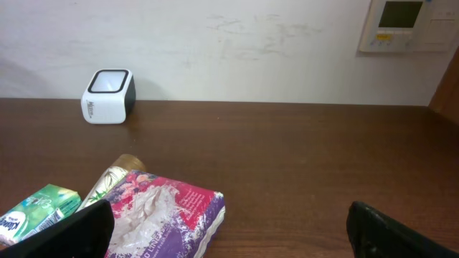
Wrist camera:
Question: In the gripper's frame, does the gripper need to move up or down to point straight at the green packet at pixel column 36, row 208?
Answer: Down

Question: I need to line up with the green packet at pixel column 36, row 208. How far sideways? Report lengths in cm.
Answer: Left: 22.0 centimeters

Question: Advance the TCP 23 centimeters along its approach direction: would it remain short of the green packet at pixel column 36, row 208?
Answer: No

